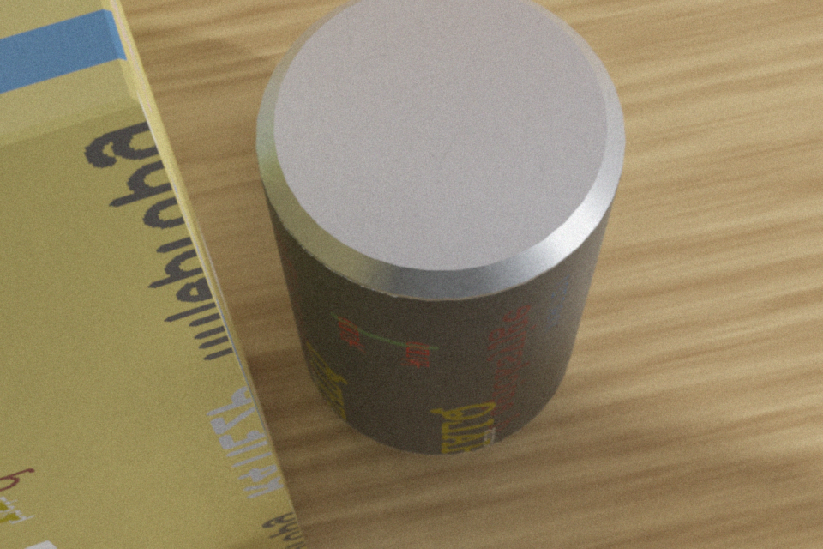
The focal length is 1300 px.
<question>Compute the depth of the surface at (263, 45) in camera coordinates. [inches]</question>
<answer>15.7 inches</answer>
<question>What's the distance to the surface at (195, 533) from the camera position (inches)?</question>
<answer>11.2 inches</answer>
<question>Depth to the can at (439, 210), please. [inches]</question>
<answer>9.8 inches</answer>
<question>Estimate how far from the lens the surface at (197, 355) is. [inches]</question>
<answer>7.9 inches</answer>
<question>From the camera's point of view, is the surface at (92, 270) or the surface at (312, 44) farther away?</question>
<answer>the surface at (312, 44)</answer>
<question>Could you estimate how far the surface at (795, 276) is from the camera (inches)?</question>
<answer>14.3 inches</answer>
<question>Compute the depth of the surface at (521, 239) in camera coordinates. [inches]</question>
<answer>9.7 inches</answer>
<question>how far is the surface at (92, 270) from the can at (439, 210) in real life
[inches]</question>
<answer>3.8 inches</answer>
